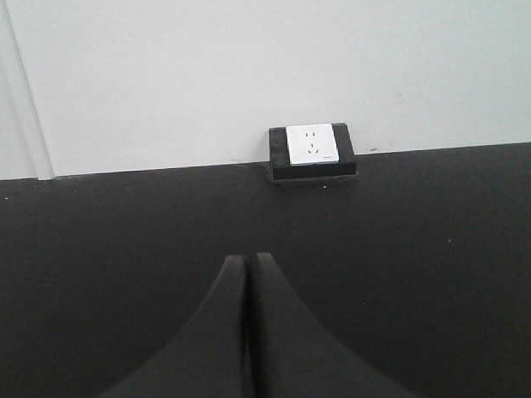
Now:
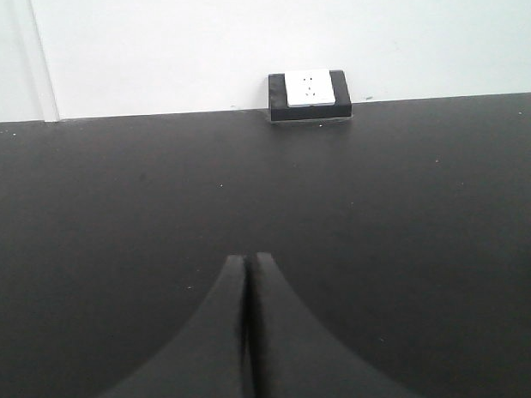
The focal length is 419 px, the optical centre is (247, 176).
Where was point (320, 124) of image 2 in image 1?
[324, 185]
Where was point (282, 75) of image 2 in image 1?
[284, 129]
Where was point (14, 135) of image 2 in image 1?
[6, 198]
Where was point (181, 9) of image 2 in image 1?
[178, 66]
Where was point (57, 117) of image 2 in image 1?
[52, 174]
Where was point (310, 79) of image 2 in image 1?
[313, 134]
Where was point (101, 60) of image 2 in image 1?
[96, 117]
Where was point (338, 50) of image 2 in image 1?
[341, 103]
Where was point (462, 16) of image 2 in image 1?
[469, 68]
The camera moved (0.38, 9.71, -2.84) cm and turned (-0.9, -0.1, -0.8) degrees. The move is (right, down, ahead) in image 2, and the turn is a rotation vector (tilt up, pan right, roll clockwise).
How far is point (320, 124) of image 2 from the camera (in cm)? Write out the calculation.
Same point in image 1: (324, 185)
Lens distortion: small
Without the rotation = (324, 185) rotated by (0.9, 0.1, 0.8) degrees = (325, 179)
Shift in y = 179 − 124 = 55 px
Pixels from centre = 179 − 176 = 3 px
Depth = (focal length × move down − pixels from centre × move ahead) ÷ shift = (419 × 9.71 − 3 × (-2.84)) ÷ 55 = (4068.49 − (-8.52)) ÷ 55 = 4077.01 ÷ 55 = 74.1 cm
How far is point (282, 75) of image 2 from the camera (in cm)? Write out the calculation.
Same point in image 1: (284, 129)
Lens distortion: small
Without the rotation = (284, 129) rotated by (0.9, 0.1, 0.8) degrees = (286, 123)
Shift in y = 123 − 75 = 48 px
Pixels from centre = 123 − 176 = -53 px
Depth = (focal length × move down − pixels from centre × move ahead) ÷ shift = (419 × 9.71 − (-53) × (-2.84)) ÷ 48 = (4068.49 − 150.52) ÷ 48 = 3917.97 ÷ 48 = 81.6 cm
